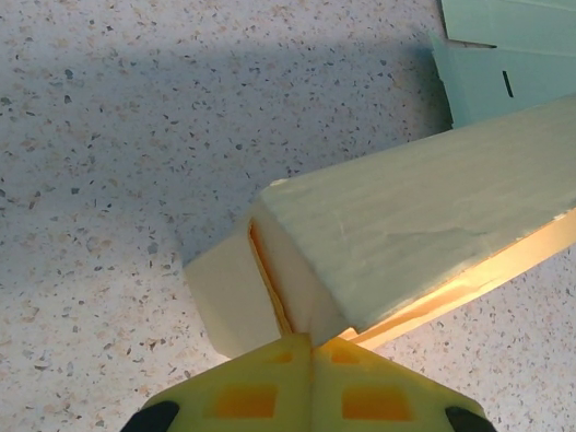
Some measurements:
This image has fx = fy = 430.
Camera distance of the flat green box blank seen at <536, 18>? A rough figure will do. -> 32 centimeters
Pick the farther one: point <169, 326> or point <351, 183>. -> point <169, 326>
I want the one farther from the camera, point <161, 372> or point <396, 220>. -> point <161, 372>
